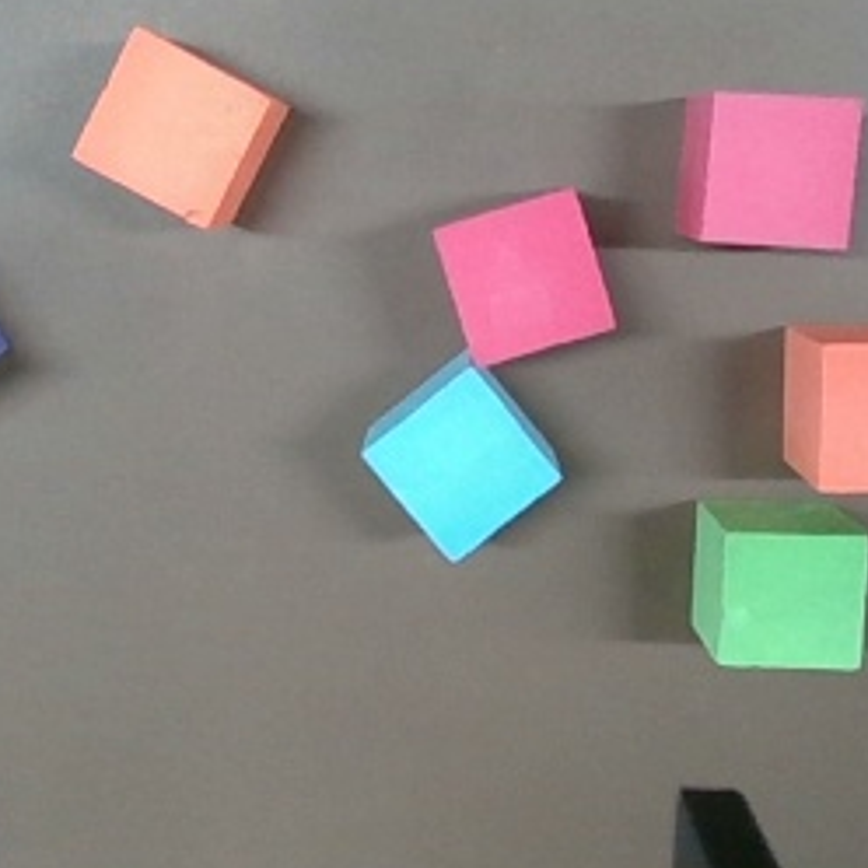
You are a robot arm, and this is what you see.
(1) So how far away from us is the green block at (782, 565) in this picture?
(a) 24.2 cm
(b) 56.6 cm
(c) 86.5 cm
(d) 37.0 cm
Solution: b
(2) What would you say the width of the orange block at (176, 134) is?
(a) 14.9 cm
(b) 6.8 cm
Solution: b
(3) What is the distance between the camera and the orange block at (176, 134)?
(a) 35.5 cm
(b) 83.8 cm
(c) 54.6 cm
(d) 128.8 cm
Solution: c
